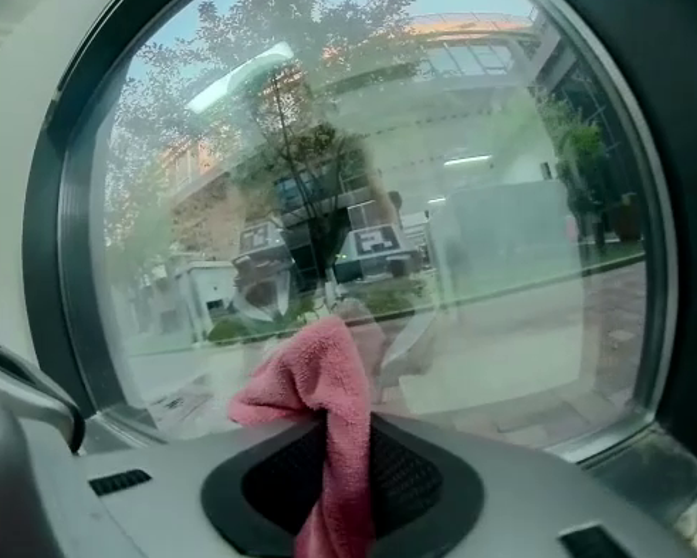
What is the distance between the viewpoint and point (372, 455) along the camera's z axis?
77 mm

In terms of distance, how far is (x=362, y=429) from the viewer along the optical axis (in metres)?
0.079

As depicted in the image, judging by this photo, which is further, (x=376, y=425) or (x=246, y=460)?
(x=376, y=425)

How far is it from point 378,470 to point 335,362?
0.053 metres

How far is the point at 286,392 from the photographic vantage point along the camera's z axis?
9.5 centimetres

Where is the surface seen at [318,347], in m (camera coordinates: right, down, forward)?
(-0.014, 0.031, 0.095)

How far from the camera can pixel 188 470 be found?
0.117 feet

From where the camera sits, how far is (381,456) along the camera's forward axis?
71 mm

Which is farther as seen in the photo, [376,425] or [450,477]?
[376,425]

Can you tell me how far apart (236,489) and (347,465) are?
0.060 meters

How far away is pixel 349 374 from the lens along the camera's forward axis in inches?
3.57

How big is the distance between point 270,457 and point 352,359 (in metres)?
0.053

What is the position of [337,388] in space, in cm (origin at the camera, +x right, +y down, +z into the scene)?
(-0.5, 4.9, 8.9)

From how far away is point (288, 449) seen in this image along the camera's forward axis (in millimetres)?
59

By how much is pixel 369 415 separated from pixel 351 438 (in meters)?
0.013

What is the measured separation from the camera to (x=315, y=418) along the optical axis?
8.6cm

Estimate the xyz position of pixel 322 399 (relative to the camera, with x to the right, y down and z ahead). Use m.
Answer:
(-0.012, 0.055, 0.088)

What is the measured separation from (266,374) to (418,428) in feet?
0.260

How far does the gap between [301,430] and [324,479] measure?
3.9 centimetres

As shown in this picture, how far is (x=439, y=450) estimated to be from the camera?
2.11 inches
